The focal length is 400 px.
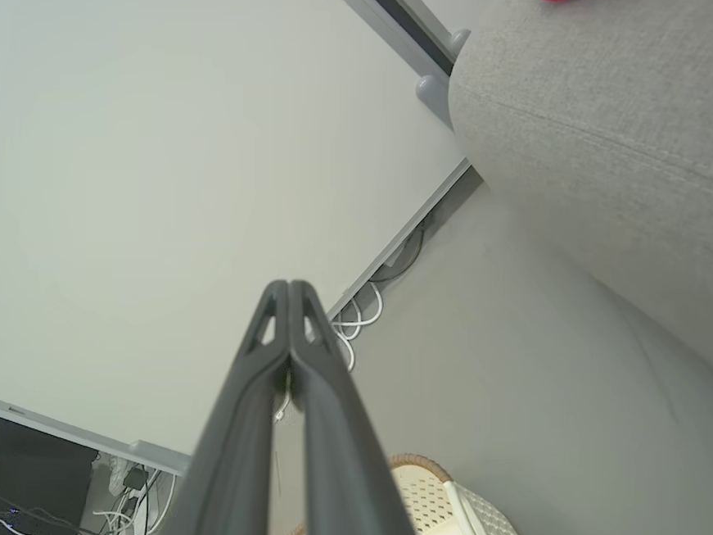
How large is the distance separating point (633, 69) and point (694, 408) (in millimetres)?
358

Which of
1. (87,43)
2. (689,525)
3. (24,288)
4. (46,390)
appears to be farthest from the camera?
(46,390)

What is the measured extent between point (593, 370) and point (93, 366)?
0.817m

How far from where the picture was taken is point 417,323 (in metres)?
0.742

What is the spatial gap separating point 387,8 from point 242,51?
8.68 inches

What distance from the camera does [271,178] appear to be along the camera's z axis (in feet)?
2.131

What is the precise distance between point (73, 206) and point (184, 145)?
0.204m

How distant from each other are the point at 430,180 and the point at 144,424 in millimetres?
784

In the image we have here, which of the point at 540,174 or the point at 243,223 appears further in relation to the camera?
the point at 243,223

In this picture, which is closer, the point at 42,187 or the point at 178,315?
the point at 42,187

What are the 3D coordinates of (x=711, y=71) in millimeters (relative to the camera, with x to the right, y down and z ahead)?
(154, -85, 190)

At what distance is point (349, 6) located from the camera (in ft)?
1.868

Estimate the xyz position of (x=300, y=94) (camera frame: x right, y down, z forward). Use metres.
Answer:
(-0.086, -0.263, 0.604)

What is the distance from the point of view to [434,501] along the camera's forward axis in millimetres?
477

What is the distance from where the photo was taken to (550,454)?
487mm

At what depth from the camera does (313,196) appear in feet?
2.253

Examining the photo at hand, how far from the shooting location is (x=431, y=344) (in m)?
0.692

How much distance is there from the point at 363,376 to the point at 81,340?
21.19 inches

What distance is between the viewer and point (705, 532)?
14.49 inches

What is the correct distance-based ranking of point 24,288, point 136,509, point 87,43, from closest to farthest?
point 87,43 < point 24,288 < point 136,509

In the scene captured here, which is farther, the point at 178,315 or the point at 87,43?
the point at 178,315

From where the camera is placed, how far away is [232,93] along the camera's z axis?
57.2 centimetres

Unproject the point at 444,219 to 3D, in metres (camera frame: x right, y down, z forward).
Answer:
(0.169, -0.094, 0.831)
